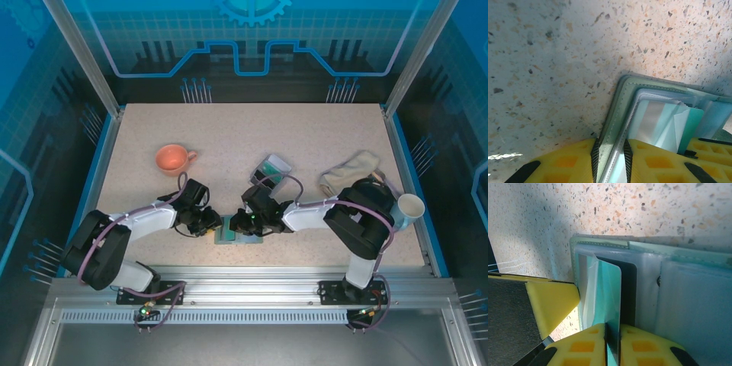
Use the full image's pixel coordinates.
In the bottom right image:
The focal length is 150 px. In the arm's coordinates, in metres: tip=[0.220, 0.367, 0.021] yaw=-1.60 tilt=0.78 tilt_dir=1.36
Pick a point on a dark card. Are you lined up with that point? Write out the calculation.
Dark card: at (628, 293)
Where the gripper would land if it went straight down: (612, 331)
Gap right in the image: about 0.007 m
Gap up in the image: about 0.026 m
Image right, in the arm's axes = (cos(yaw), sin(yaw)) = (cos(-1.60), sin(-1.60)) = (-0.029, -1.000)
Image up, in the arm's axes = (-sin(yaw), cos(yaw)) = (1.000, -0.029)
Move = gap right * image right + gap up * image up = 0.007 * (-0.029, -1.000) + 0.026 * (1.000, -0.029) = (0.026, -0.008) m
New position = tip + move = (0.220, 0.367) + (0.026, -0.008) = (0.246, 0.359) m
Distance to move = sqrt(0.026^2 + (-0.008)^2) = 0.027 m
Lined up (within 0.02 m)? 0.027 >= 0.02, so no
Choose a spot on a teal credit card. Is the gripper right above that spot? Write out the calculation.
Teal credit card: at (610, 293)
Where the gripper would land if it went straight down: (612, 331)
Gap right in the image: about -0.002 m
Gap up in the image: about 0.025 m
Image right, in the arm's axes = (cos(yaw), sin(yaw)) = (cos(-1.60), sin(-1.60)) = (-0.029, -1.000)
Image up, in the arm's axes = (-sin(yaw), cos(yaw)) = (1.000, -0.029)
Move = gap right * image right + gap up * image up = -0.002 * (-0.029, -1.000) + 0.025 * (1.000, -0.029) = (0.025, 0.001) m
New position = tip + move = (0.220, 0.367) + (0.025, 0.001) = (0.245, 0.368) m
Distance to move = sqrt(0.025^2 + 0.001^2) = 0.025 m
Lined up (within 0.02 m)? 0.025 >= 0.02, so no
